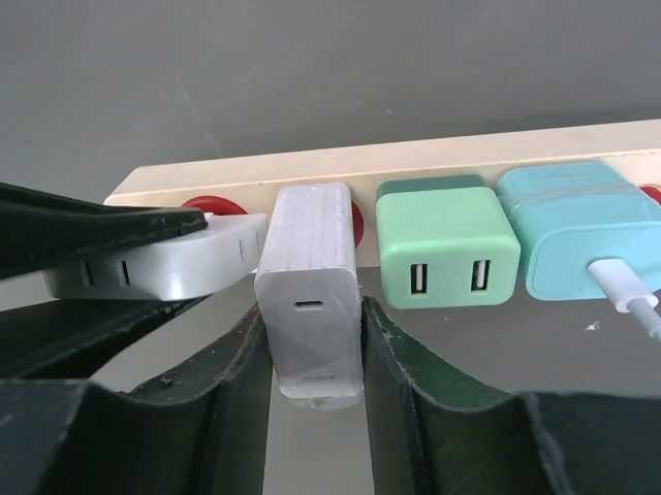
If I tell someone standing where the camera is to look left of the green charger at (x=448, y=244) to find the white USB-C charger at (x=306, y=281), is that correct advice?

Yes.

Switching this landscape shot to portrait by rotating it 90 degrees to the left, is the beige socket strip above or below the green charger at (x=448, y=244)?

Below.

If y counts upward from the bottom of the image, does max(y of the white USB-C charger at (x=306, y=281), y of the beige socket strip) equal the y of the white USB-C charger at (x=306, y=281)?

No.

